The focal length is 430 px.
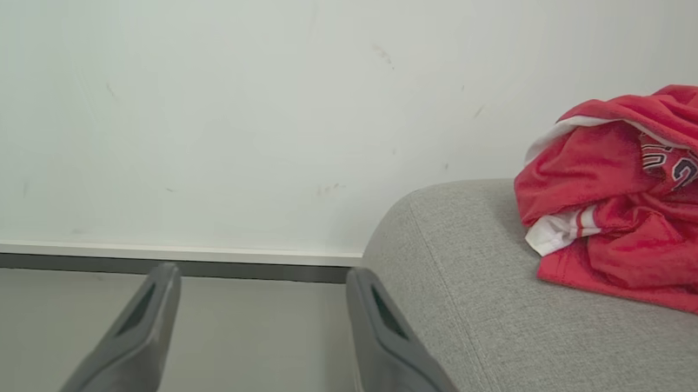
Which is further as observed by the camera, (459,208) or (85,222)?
(85,222)

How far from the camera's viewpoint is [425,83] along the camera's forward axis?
2.285 feet

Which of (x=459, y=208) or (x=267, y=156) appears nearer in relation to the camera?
(x=459, y=208)

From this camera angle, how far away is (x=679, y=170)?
0.973 feet

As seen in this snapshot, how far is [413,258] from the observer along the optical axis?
407 mm

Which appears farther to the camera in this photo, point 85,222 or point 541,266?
point 85,222

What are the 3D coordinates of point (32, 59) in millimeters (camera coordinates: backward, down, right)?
(-615, -222, -495)

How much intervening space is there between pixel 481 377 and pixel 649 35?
0.634 metres

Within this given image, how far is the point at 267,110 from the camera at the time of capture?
27.18 inches

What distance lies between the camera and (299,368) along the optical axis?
0.649 m

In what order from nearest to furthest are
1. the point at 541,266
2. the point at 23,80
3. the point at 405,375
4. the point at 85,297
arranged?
the point at 405,375, the point at 541,266, the point at 23,80, the point at 85,297

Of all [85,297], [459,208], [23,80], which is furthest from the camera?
[85,297]

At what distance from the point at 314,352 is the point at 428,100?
0.439 metres

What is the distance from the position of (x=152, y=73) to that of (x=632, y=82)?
724 mm

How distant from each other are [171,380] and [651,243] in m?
0.598

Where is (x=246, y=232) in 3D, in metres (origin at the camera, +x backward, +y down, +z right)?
(-0.785, 0.067, -0.193)

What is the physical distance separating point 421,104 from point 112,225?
0.591 metres

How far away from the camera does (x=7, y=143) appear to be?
0.664 metres

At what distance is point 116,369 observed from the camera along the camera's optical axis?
0.225 feet

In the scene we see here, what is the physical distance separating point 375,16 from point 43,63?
513 mm

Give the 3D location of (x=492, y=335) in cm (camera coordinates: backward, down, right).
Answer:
(-29.9, 9.4, 9.6)

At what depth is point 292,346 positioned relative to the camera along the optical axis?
68.8cm

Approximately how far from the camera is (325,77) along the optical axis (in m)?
0.677
